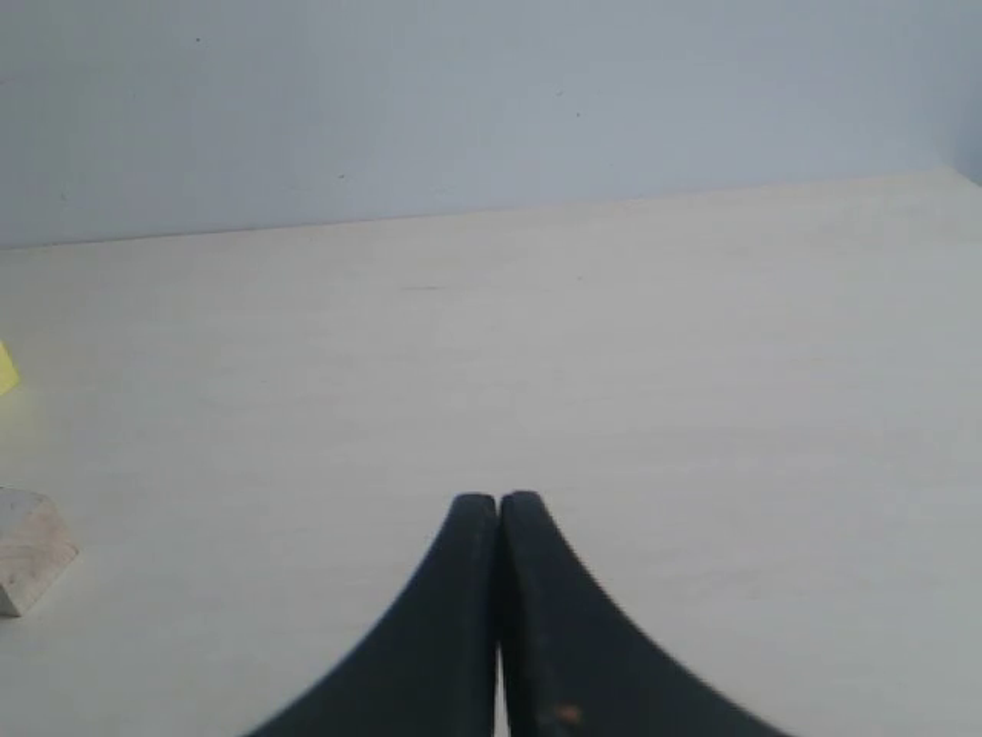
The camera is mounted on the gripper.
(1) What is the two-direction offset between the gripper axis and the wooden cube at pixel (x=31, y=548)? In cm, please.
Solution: Aligning the claw with the wooden cube at pixel (x=31, y=548) in the gripper frame takes 20.5 centimeters to the left and 13.4 centimeters down.
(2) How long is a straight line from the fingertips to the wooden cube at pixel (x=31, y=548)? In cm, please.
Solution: Distance from the claw tips to the wooden cube at pixel (x=31, y=548) is estimated at 31.0 centimeters.
